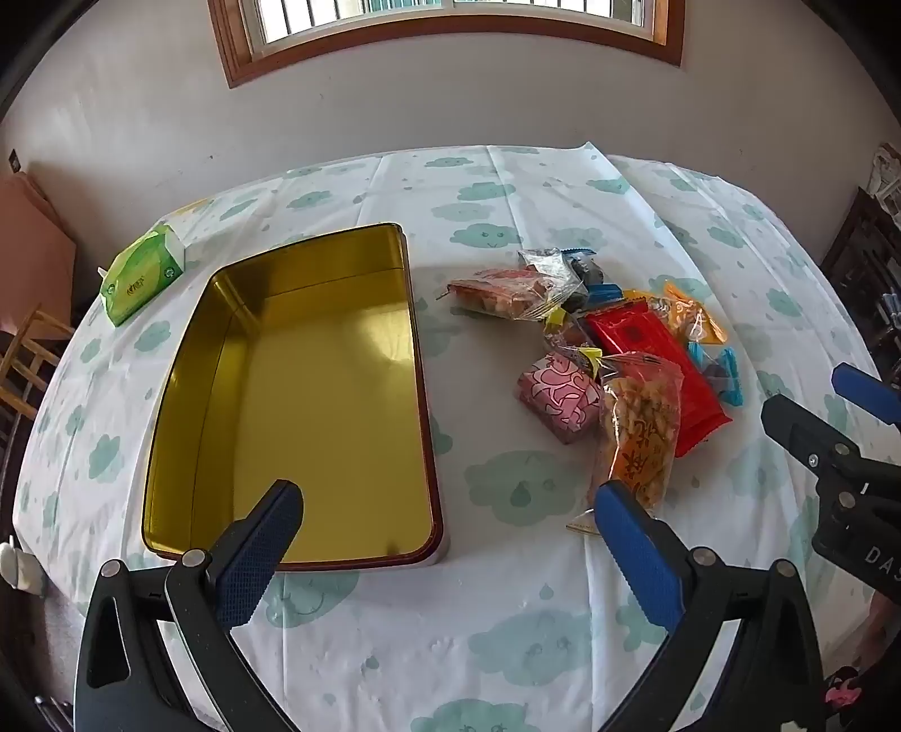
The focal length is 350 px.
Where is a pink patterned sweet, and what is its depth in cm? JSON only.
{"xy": [555, 389], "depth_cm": 18.9}
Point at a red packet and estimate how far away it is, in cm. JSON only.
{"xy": [624, 329], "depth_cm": 20.5}
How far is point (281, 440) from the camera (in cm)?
21.2
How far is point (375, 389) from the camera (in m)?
0.228
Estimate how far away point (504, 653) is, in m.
0.136
